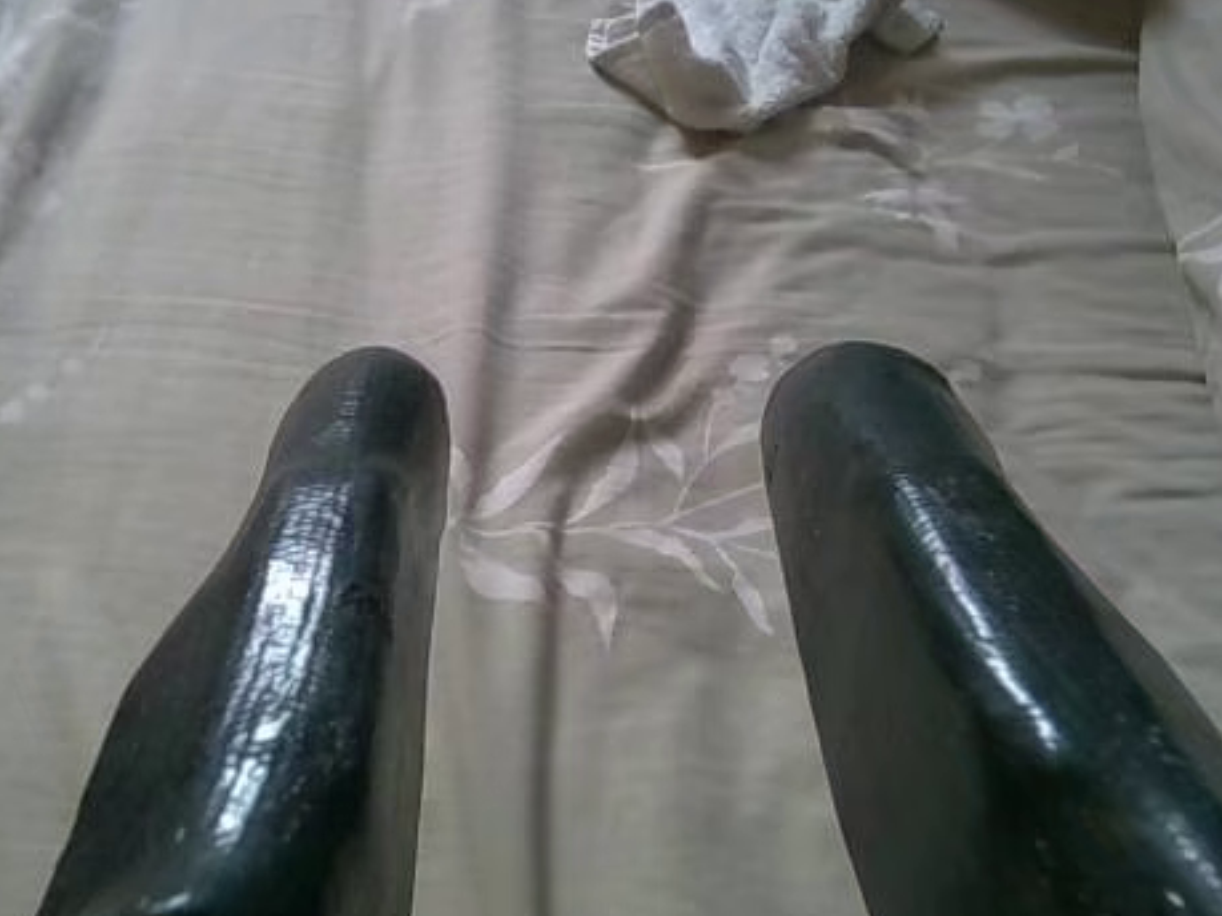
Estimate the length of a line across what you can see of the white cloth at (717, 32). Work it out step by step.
Physical size ≈ 20.4 cm
Opposite edges: (589, 43), (936, 15)
Size in the image = √((936 − 589)² + (43 − 15)²) = 348 px
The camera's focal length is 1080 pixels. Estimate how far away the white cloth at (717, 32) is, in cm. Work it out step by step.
Distance from the camera = focal length × physical size / size in the image = 1080 × 20.4 / 348 = 63.3 cm
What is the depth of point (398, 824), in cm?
6.7
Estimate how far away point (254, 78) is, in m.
0.573
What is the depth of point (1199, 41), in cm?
53.8
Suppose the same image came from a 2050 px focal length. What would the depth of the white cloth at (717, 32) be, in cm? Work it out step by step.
Distance from the camera = focal length × physical size / size in the image = 2050 × 20.4 / 348 = 120.2 cm
